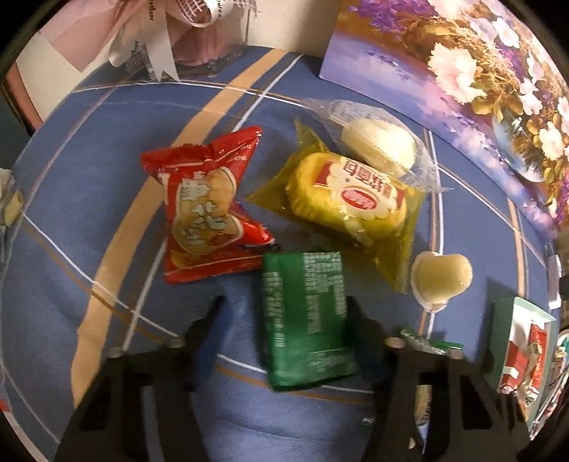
What depth would a depth sensor at the camera report for the green packet at column 305, row 316? Looks like 4.0 in.
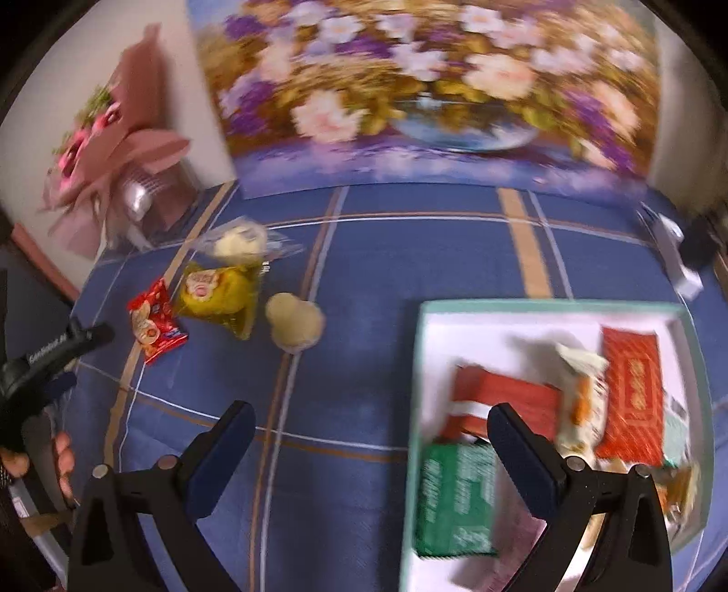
What depth would a depth sensor at the camera report for the green packet at column 457, row 497? Looks like 4.9 in.
